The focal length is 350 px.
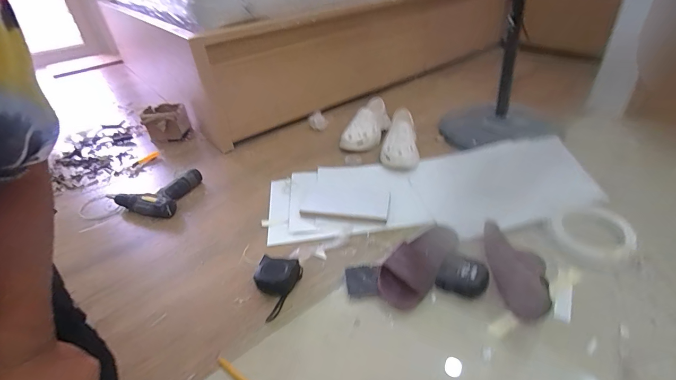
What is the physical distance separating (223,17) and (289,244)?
29.36 inches

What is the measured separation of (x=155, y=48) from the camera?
140.1 cm

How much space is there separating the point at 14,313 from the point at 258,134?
956 millimetres

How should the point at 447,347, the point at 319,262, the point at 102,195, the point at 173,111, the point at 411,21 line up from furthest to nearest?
the point at 411,21 → the point at 173,111 → the point at 102,195 → the point at 319,262 → the point at 447,347

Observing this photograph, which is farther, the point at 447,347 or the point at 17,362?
the point at 447,347

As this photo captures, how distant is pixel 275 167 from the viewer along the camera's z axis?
1.113 m

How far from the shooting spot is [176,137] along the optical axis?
128.3cm

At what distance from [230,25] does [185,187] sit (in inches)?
20.42

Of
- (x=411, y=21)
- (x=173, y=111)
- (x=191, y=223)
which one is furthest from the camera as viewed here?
(x=411, y=21)

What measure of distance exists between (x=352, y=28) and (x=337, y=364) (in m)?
1.239

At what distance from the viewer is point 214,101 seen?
112.5 centimetres

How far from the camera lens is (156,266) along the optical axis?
795mm

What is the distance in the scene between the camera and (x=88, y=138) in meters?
1.346

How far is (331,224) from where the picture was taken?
0.853 metres

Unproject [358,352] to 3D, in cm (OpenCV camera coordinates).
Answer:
(3.6, 27.6, 58.9)

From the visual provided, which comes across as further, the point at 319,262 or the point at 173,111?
the point at 173,111

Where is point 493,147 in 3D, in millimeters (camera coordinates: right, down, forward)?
(470, -127, 1045)

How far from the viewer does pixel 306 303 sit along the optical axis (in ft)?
2.241

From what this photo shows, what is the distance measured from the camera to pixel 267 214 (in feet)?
2.984

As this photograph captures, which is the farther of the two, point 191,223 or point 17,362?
point 191,223

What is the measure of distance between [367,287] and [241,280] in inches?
10.49

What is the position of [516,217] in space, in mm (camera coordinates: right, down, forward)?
(408, 64, 794)

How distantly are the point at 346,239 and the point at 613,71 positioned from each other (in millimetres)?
1450
